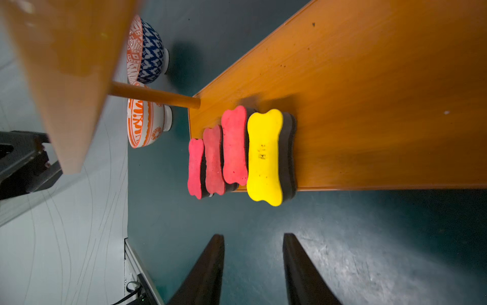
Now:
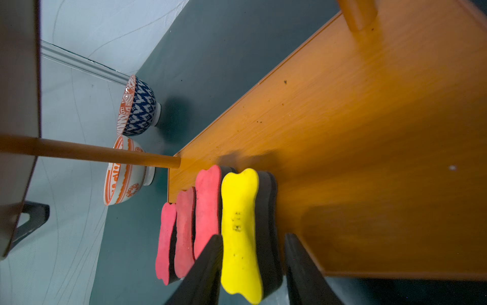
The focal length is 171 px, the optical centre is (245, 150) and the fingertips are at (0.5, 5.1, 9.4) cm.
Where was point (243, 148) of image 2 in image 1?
[265, 91]
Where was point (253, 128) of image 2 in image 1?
[276, 72]
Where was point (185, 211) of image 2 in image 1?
[213, 144]
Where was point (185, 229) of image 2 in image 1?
[213, 158]
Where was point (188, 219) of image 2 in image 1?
[216, 150]
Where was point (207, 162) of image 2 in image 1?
[229, 103]
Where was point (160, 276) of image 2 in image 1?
[193, 193]
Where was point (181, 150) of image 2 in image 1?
[199, 91]
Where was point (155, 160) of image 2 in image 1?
[178, 100]
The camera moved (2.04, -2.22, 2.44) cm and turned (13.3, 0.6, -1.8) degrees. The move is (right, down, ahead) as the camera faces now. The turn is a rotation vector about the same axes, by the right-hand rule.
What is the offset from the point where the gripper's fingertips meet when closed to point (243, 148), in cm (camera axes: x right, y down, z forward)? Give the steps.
In image 1: (265, 91)
Lens distortion: small, but non-square pixels can throw off triangulation
Depth by eye ≈ 16.1 cm
Right of the camera = (x - centre x) × depth / focal length = (243 - 245) × 16.1 / 171 = -0.2 cm
Down from the camera = (y - centre y) × depth / focal length = (148 - 150) × 16.1 / 171 = -0.2 cm
Offset = (right, down, depth) - fingertips = (-0.2, -0.2, 16.1) - (0.5, 5.1, 9.4) = (-0.7, -5.3, 6.7) cm
Between the fingers? no
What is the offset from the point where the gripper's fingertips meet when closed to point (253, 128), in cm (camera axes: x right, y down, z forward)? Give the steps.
In image 1: (276, 72)
Lens distortion: small, but non-square pixels can throw off triangulation
Depth by eye ≈ 15.7 cm
Right of the camera ≈ 0.7 cm
Down from the camera ≈ -1.8 cm
Offset = (right, down, depth) - fingertips = (0.7, -1.8, 15.7) - (0.5, 5.1, 9.4) = (0.2, -6.9, 6.3) cm
Between the fingers? no
